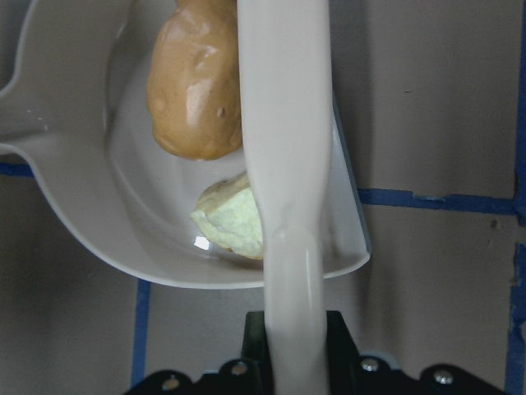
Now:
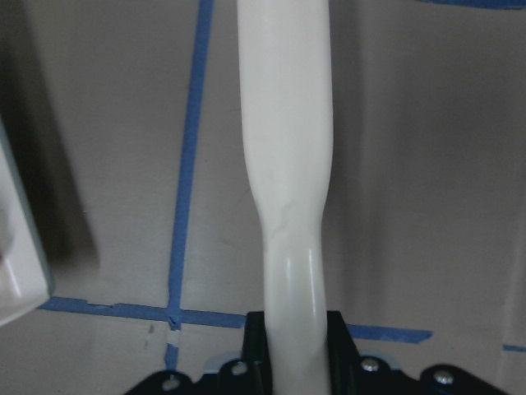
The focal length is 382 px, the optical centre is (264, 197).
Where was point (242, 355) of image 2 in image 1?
on the gripper
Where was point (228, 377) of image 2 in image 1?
on the gripper
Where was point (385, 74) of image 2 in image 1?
out of view
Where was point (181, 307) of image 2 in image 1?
out of view
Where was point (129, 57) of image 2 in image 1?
out of view
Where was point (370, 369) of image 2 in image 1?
on the gripper
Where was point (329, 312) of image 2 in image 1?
on the gripper
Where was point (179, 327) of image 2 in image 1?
out of view
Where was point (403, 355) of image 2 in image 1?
out of view
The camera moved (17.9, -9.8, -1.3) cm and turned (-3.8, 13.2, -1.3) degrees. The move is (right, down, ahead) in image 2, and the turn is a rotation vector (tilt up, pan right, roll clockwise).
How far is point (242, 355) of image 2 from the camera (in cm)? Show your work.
In image 1: it moves with the camera, so can't triangulate
Depth ≈ 12.3 cm
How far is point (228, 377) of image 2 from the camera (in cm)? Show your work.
In image 1: it moves with the camera, so can't triangulate
Depth ≈ 10.9 cm
